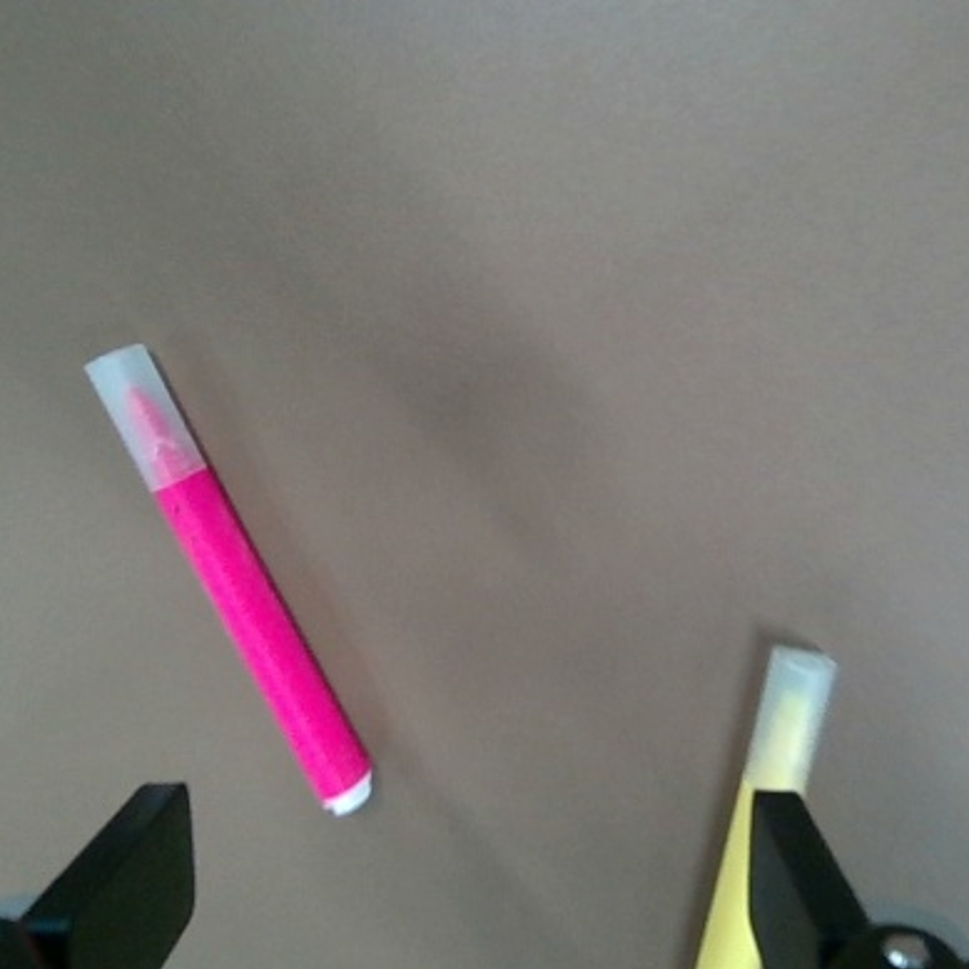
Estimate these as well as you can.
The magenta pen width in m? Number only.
0.016

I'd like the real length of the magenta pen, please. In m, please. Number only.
0.132

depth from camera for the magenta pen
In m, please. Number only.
0.240

